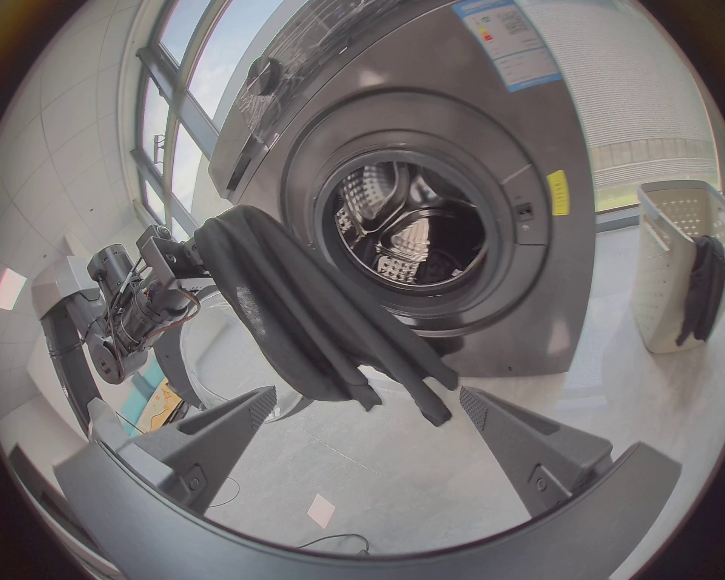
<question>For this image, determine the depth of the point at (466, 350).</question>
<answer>423 mm</answer>
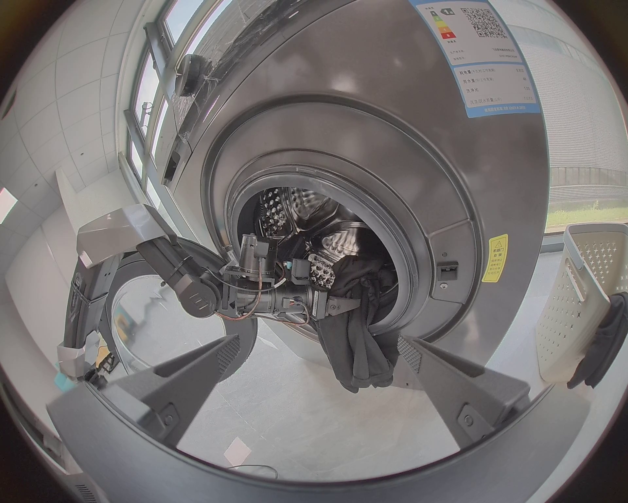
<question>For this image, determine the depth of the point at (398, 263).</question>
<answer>169 mm</answer>
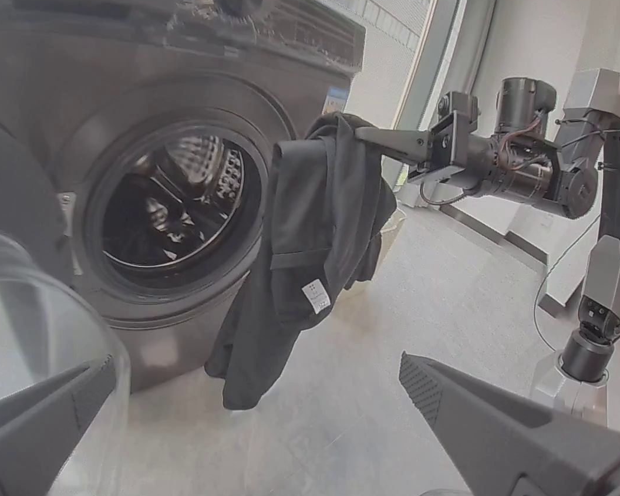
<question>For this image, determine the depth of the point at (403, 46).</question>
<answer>1683 mm</answer>
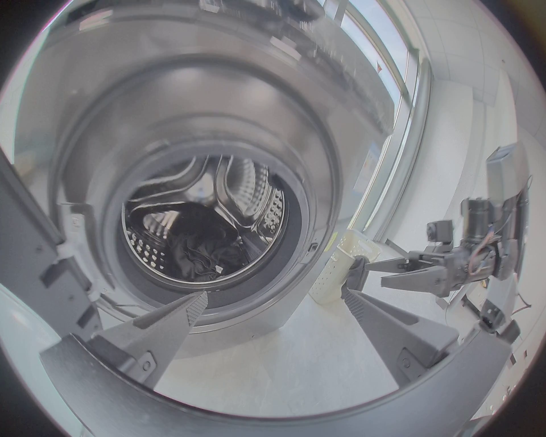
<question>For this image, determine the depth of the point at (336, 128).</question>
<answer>174 mm</answer>
